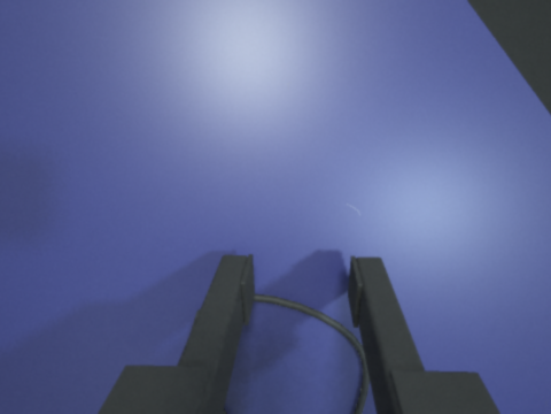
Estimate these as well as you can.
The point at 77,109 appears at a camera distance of 13.6 centimeters.
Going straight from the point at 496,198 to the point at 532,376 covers 8.6 centimeters.
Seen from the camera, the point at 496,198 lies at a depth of 14.7 centimeters.
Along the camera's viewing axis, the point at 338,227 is 14.3 centimeters out.
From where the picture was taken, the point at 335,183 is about 14.2 centimeters away.
